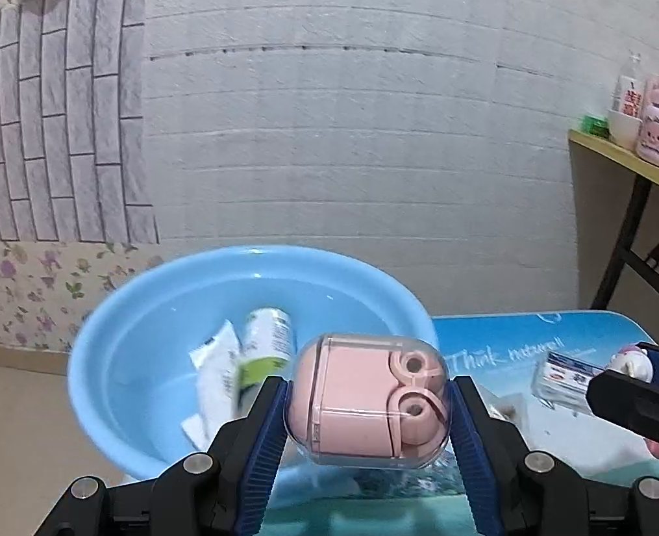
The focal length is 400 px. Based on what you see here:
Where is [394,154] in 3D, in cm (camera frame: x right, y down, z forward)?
(12.6, -22.6, 76.7)

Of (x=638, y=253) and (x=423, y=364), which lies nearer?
(x=423, y=364)

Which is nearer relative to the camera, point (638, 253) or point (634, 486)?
point (634, 486)

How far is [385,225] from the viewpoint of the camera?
2.761 feet

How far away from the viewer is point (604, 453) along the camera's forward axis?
257 millimetres

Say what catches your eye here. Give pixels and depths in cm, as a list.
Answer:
- blue basin (162, 363): 32.3 cm
- pink earbud case (363, 405): 10.1 cm

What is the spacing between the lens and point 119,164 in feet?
2.478

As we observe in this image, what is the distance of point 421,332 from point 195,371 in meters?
0.213

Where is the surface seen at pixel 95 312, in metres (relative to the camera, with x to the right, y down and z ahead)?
(-0.182, 0.032, 0.270)

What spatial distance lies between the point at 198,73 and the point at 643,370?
31.09 inches

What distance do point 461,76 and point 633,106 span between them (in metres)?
0.400

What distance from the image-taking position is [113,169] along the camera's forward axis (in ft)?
2.492

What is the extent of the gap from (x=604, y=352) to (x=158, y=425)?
1.546 ft

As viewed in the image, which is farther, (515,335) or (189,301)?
(515,335)

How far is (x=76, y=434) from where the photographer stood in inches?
35.38

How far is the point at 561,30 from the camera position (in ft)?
2.030

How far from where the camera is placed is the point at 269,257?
0.373m

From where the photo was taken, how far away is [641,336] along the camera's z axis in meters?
0.404
